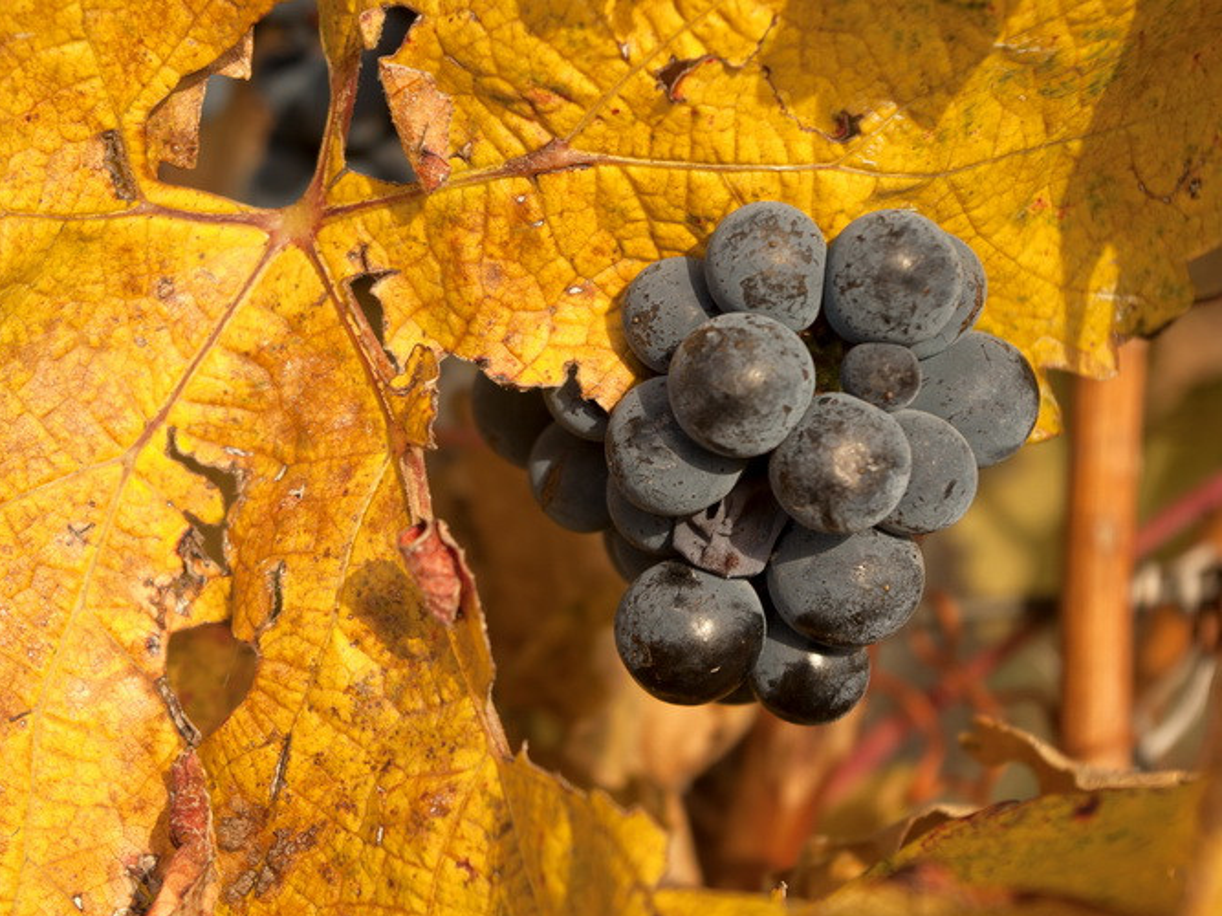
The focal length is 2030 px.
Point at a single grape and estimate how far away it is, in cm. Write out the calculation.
Pixel: (687, 632)
Edges: (616, 616), (759, 647)
Apparent span = sqrt((759 - 616)**2 + (647 - 616)**2) = 146 px
True span ~ 1.4 cm
Distance = focal length * true span / apparent span = 2030 * 1.4 / 146 = 19.5 cm
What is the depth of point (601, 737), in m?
0.271
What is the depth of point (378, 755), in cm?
19.8
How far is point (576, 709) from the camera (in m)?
0.276
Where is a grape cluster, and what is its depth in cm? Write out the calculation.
Pixel: (775, 449)
Edges: (627, 664), (940, 229)
Apparent span = sqrt((940 - 627)**2 + (664 - 229)**2) = 536 px
True span ~ 4.9 cm
Distance = focal length * true span / apparent span = 2030 * 4.9 / 536 = 18.6 cm
